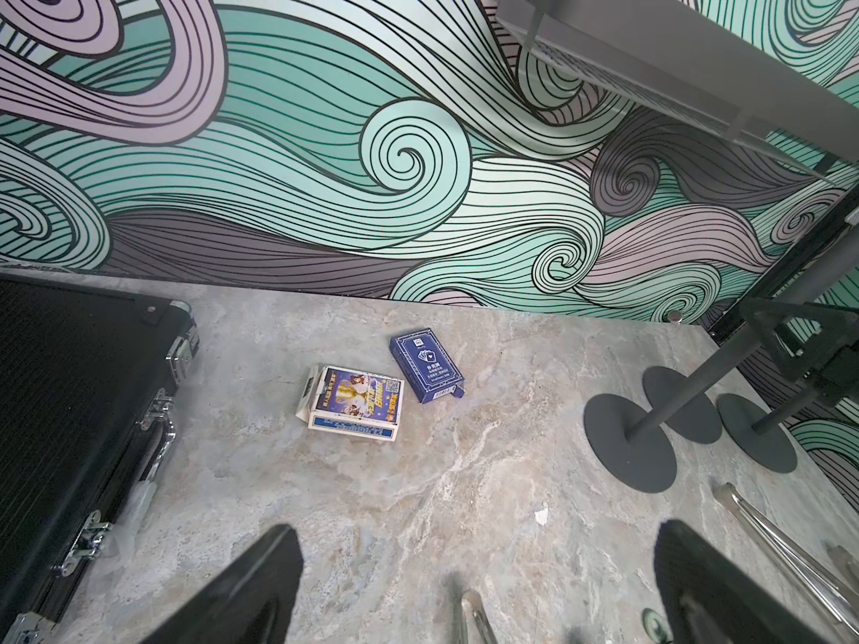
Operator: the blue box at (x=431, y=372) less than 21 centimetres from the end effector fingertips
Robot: no
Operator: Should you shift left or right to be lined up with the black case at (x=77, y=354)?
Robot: For the black case at (x=77, y=354), it's left.
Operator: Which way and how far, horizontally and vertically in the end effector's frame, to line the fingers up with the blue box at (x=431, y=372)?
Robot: Move 5.7 centimetres left and 16.3 centimetres down.
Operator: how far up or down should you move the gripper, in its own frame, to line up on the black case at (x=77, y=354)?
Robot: You'd move 6.2 centimetres down.
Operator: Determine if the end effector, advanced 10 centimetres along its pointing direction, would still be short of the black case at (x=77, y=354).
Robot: yes
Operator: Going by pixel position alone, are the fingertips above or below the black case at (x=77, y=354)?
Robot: The fingertips appear below the black case at (x=77, y=354) in the image.
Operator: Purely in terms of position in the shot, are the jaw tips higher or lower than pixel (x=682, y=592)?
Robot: In the shot, the jaw tips appear higher than pixel (x=682, y=592).
